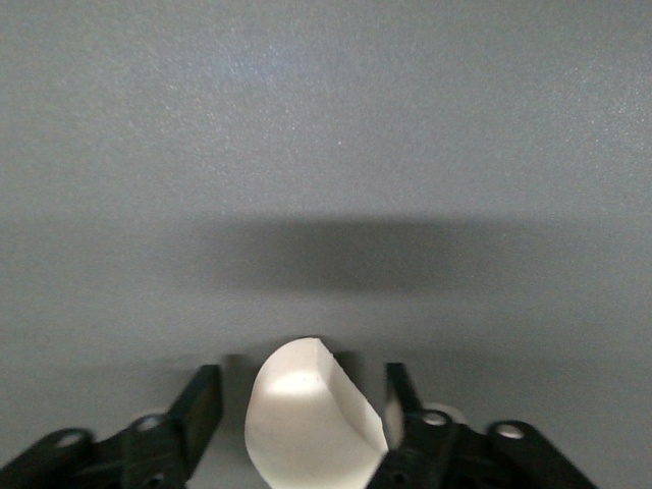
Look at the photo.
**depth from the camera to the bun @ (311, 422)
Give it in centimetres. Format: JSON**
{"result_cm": 12.8}

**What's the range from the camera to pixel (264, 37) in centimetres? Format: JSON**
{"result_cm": 14.4}

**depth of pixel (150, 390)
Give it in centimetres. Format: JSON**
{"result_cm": 16.6}

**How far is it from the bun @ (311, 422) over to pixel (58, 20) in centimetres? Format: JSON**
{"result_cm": 16.6}

